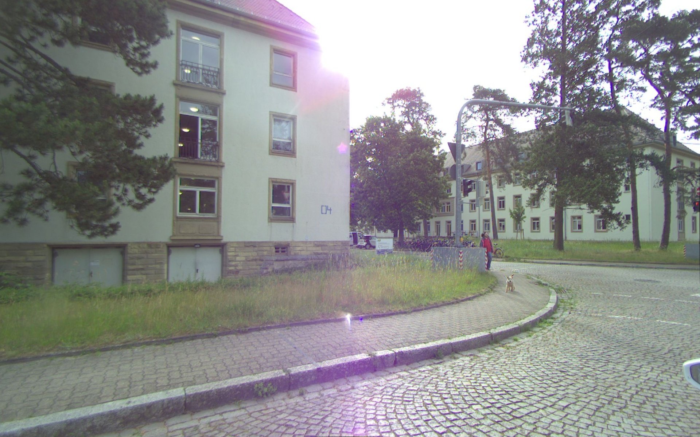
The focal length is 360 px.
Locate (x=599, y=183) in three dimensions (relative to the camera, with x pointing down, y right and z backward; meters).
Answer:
(-2.12, 14.48, -21.06)

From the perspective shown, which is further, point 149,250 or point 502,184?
point 502,184

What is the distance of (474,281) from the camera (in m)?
9.96

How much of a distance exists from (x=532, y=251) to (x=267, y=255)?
668 inches

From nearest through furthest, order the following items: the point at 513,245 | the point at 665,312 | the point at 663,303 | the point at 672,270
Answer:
the point at 665,312 < the point at 663,303 < the point at 672,270 < the point at 513,245

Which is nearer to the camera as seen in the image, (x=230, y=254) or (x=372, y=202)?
(x=230, y=254)

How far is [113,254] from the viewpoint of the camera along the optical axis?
51.8ft

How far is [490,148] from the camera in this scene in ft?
164

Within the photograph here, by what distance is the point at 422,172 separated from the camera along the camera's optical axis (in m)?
33.0

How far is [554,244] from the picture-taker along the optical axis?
26.7 m

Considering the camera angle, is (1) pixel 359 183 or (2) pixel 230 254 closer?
(2) pixel 230 254

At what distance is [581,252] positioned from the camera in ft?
72.2

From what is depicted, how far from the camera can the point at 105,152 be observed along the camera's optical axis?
1153 centimetres

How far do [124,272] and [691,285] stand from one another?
67.3 feet

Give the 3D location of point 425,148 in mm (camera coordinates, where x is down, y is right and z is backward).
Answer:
(-6499, 6757, -33409)

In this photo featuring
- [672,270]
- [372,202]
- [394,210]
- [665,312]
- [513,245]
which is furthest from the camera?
[394,210]

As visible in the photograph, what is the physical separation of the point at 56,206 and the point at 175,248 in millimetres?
8628

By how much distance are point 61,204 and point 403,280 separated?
8.26 m

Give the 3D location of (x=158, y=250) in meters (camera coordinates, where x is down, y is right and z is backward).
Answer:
(1.28, -8.84, -16.33)

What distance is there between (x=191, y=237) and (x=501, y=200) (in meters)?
54.8

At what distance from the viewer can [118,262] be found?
15.9 m

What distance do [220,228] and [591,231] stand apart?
47534mm

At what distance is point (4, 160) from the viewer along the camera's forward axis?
13764mm
